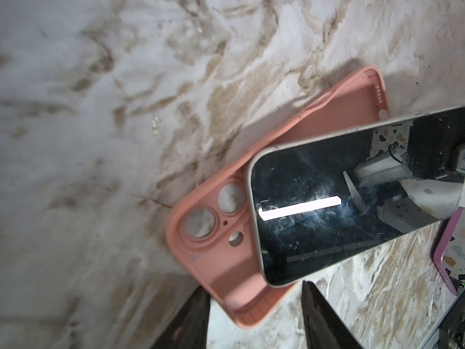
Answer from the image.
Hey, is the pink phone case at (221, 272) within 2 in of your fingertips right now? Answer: yes
